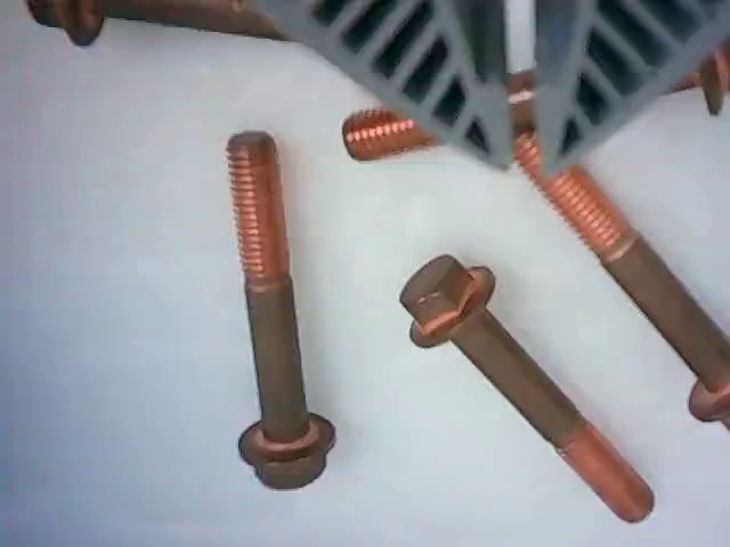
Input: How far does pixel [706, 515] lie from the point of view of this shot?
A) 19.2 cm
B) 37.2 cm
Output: A)
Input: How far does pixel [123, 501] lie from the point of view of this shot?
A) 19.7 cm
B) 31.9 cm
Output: A)
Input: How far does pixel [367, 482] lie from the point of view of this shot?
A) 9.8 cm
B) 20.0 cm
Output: B)
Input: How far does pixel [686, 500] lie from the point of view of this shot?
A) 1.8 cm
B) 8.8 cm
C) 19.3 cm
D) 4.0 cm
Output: C)
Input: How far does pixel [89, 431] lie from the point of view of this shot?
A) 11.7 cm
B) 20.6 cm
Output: B)
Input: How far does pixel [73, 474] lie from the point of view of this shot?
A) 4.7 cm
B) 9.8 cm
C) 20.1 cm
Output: C)
